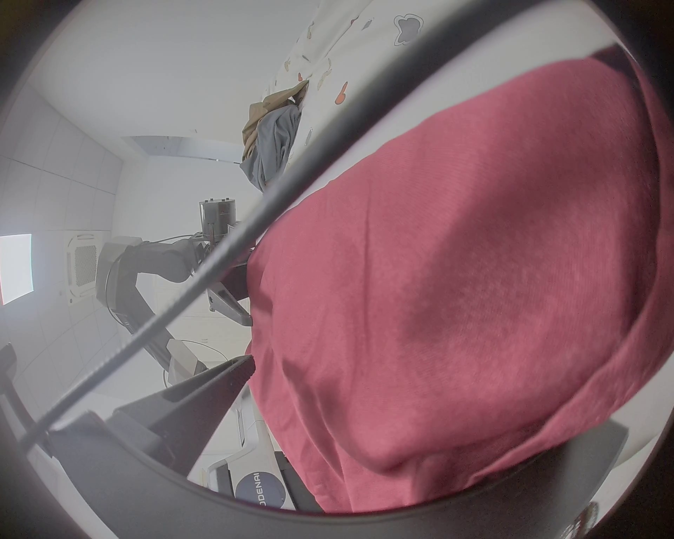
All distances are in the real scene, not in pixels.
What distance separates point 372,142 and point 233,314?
208 mm

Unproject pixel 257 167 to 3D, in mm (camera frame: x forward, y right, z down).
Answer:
(542, -269, -350)

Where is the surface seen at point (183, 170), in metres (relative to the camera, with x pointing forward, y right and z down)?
(2.340, -2.678, -1.743)

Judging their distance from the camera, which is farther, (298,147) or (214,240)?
(298,147)

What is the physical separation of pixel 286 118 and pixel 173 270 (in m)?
0.513

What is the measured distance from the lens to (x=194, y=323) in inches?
88.89

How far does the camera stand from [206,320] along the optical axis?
7.745ft

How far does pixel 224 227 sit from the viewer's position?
0.802 ft

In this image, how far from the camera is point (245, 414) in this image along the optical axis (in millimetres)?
327

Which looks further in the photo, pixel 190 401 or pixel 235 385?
pixel 235 385

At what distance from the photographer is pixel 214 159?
262.6 centimetres

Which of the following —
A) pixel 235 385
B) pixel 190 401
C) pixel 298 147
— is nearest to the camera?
pixel 190 401

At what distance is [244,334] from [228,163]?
9.840 ft

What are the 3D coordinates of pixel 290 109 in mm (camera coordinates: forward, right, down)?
(444, -143, -502)

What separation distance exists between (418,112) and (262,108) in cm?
62.5

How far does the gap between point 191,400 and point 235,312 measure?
0.126m

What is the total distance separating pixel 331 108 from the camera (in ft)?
0.756

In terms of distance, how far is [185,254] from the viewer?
23.5cm

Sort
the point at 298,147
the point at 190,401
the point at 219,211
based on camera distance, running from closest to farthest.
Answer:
the point at 190,401 → the point at 219,211 → the point at 298,147

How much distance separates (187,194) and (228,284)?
11.621ft

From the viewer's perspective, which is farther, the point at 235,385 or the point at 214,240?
the point at 214,240

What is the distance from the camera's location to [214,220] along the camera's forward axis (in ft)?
0.751

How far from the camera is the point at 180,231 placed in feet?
8.068
